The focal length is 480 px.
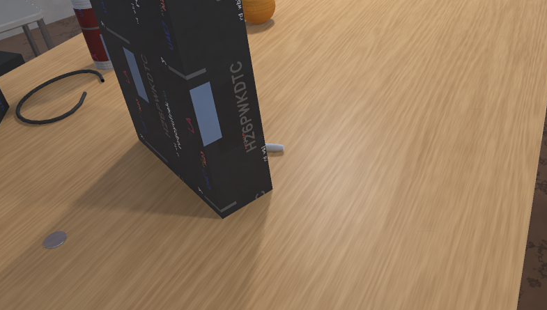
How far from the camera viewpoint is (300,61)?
0.700 meters

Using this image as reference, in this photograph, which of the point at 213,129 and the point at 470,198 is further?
the point at 470,198

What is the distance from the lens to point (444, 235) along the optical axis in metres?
0.399

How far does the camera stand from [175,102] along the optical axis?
1.334ft

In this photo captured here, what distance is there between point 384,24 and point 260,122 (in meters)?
0.436

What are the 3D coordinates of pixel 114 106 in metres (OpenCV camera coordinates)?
(-0.221, -0.068, 0.661)

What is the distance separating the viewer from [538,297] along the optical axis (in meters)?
1.124

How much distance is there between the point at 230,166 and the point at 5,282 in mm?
223

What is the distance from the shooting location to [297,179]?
48.2 centimetres

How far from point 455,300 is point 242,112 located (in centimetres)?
22.2

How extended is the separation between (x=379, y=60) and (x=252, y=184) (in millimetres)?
320

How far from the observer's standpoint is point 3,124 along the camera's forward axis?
65.9cm

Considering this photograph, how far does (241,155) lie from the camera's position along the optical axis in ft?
1.405

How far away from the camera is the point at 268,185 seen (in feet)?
1.533

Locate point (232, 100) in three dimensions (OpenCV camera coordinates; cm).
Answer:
(-3.4, -4.5, 39.7)

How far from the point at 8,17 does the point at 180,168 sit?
1816 mm

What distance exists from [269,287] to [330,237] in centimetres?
7.2

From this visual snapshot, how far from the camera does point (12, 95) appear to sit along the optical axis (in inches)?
28.89

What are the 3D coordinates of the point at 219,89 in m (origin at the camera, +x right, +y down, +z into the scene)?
(-0.044, -0.053, 0.384)
